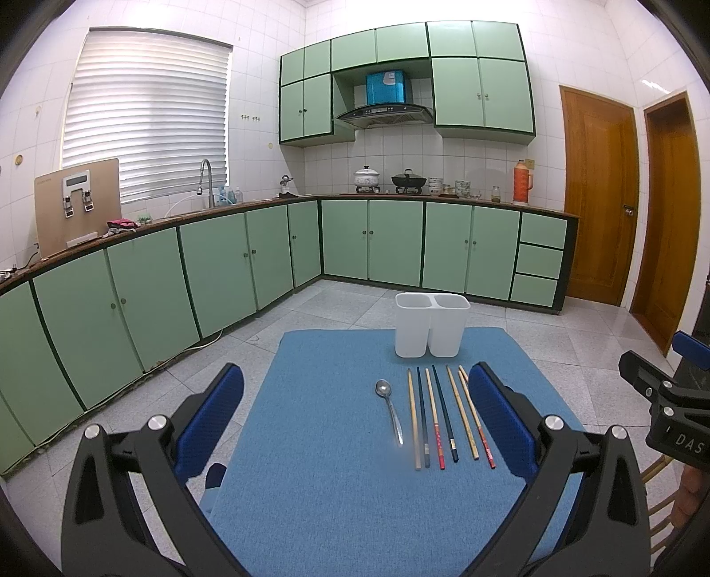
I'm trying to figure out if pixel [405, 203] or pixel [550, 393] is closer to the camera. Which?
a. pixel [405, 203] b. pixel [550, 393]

b

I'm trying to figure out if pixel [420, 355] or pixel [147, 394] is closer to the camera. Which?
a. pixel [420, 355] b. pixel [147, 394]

a

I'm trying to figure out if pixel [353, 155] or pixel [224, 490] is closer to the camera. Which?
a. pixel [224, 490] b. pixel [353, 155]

a

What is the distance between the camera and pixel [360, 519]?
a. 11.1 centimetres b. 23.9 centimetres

b

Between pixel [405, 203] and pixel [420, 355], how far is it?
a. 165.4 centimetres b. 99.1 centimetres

a

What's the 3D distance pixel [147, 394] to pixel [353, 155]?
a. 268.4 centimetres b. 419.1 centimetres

a

